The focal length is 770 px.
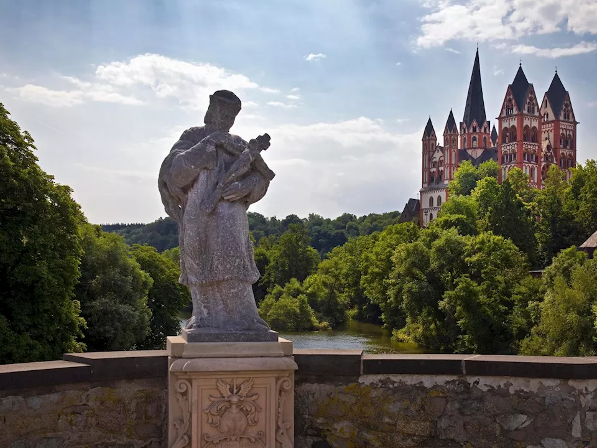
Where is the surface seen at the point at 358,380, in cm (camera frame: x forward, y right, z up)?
(595, 46, -121)

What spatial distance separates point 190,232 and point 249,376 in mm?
1101

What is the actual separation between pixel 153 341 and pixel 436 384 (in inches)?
1169

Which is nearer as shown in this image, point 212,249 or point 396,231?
point 212,249

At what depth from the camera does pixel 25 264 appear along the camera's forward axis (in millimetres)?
18674

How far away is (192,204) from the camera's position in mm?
5593

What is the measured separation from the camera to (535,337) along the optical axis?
33418mm

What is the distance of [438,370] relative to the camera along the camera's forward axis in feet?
19.1

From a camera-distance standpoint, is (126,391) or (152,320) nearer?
(126,391)

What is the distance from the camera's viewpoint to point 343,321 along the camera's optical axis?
2479 inches

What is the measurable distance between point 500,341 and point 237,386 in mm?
34353

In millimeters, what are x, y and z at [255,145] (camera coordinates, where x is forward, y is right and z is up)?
(5662, -310, 575)

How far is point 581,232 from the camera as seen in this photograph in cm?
6089

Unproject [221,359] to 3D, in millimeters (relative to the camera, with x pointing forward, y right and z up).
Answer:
(5328, -526, -928)

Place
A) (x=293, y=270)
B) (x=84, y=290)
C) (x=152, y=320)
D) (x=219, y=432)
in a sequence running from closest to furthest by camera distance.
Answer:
(x=219, y=432), (x=84, y=290), (x=152, y=320), (x=293, y=270)

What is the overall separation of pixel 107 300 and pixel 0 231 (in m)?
10.0

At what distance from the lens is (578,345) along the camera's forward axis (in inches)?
1219

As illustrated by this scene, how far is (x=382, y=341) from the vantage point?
46.6m

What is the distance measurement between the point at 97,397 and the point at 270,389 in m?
1.35

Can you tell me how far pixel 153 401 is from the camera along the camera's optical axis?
588 cm

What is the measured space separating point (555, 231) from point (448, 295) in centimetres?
2656

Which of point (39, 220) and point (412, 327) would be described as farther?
point (412, 327)

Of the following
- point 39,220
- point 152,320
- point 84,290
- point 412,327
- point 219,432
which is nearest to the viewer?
point 219,432
